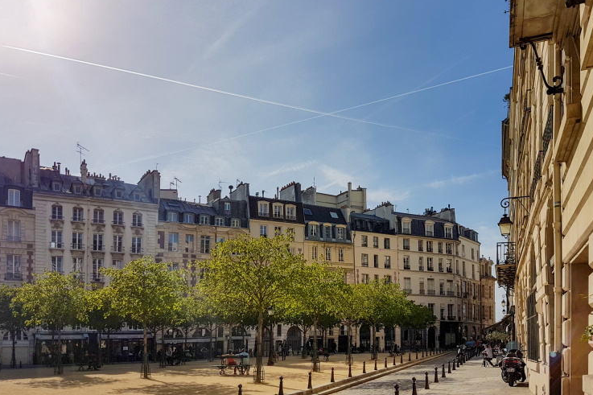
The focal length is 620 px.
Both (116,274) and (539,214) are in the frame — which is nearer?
(539,214)

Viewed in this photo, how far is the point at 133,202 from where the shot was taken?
192 feet

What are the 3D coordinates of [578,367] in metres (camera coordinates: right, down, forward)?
(4.62, 2.78, 10.14)

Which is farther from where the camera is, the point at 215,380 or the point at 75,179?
the point at 75,179

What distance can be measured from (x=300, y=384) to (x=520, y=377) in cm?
858

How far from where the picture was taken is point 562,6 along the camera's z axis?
869 cm

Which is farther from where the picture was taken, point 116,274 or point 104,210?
point 104,210

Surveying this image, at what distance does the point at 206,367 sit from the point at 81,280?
20032 mm

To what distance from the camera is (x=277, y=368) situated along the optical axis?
35.8m

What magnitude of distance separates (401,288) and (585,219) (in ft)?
233

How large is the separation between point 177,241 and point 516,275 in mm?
35916

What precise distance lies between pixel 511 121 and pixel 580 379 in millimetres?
27347

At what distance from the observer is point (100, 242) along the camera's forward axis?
185ft

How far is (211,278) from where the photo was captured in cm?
2833

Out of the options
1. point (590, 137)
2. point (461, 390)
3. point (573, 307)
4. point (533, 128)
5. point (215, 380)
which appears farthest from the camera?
point (215, 380)

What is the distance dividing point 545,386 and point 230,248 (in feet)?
54.5

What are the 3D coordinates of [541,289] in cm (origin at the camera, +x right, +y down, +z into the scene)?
(565, 212, 1431)

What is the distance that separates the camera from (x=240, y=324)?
5080 centimetres

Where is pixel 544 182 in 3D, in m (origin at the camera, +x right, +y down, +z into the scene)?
(5.34, -0.33, 13.36)

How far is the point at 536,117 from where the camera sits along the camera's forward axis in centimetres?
1737

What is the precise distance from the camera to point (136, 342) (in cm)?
5273

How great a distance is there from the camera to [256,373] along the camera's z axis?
92.4ft

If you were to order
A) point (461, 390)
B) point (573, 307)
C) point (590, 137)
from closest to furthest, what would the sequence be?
point (590, 137)
point (573, 307)
point (461, 390)
